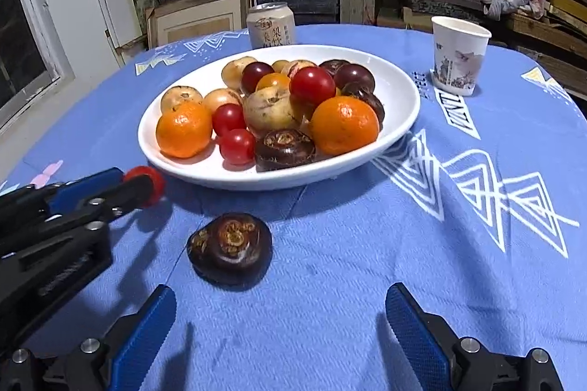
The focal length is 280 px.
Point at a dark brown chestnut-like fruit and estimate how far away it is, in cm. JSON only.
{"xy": [230, 251], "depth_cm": 14.7}
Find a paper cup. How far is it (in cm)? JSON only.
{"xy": [459, 40], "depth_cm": 21.4}
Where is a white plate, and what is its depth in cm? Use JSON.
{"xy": [395, 90], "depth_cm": 23.3}
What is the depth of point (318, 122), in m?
0.180
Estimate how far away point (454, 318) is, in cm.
12.1
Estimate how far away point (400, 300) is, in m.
0.100
